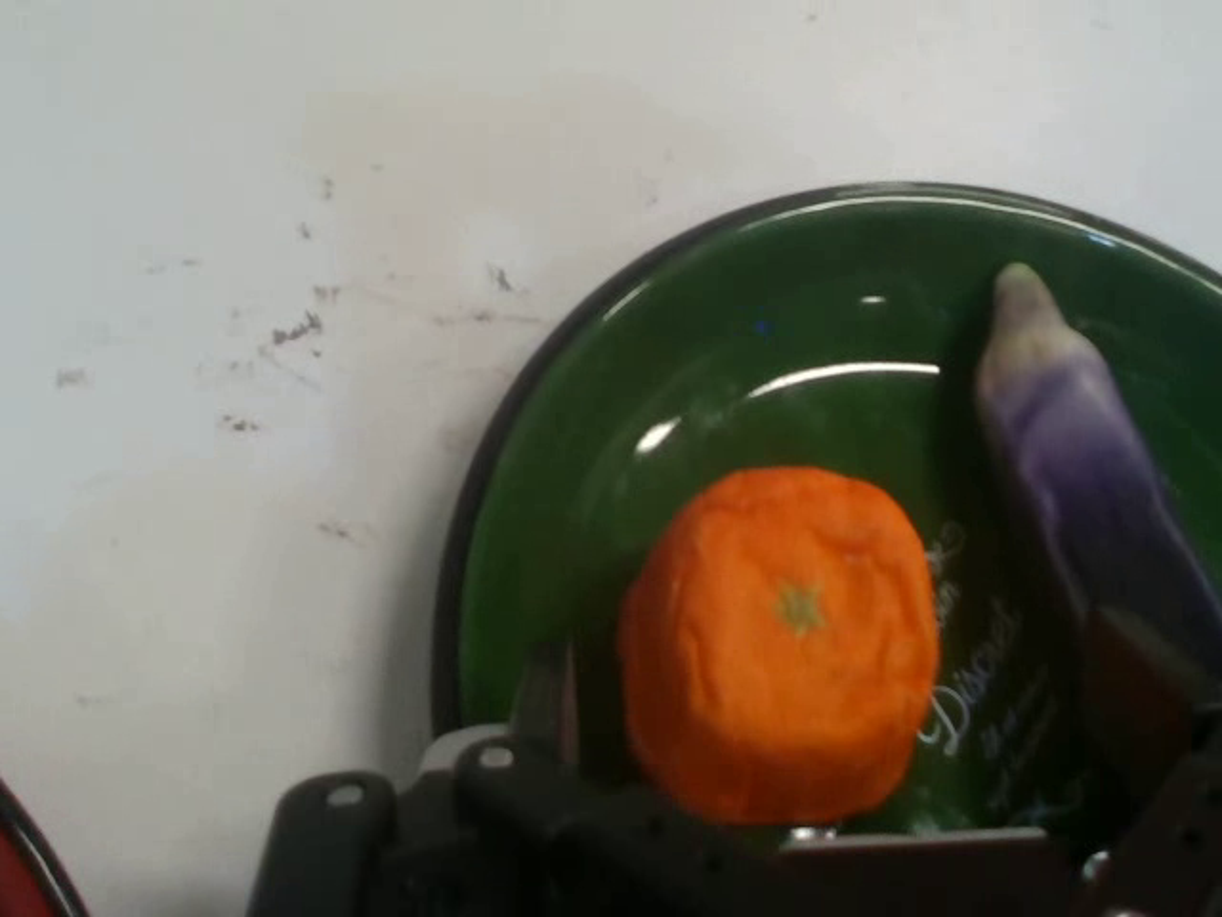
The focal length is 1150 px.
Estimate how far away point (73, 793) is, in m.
0.215
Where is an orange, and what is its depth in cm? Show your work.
Pixel: (783, 640)
Edges: (779, 467), (779, 824)
Apparent size = 824 - 467 = 357 px
Physical size: about 6.5 cm
Depth = focal length * physical size / apparent size = 1150 * 6.5 / 357 = 20.9 cm
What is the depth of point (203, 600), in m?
0.234
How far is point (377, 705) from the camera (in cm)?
23.1
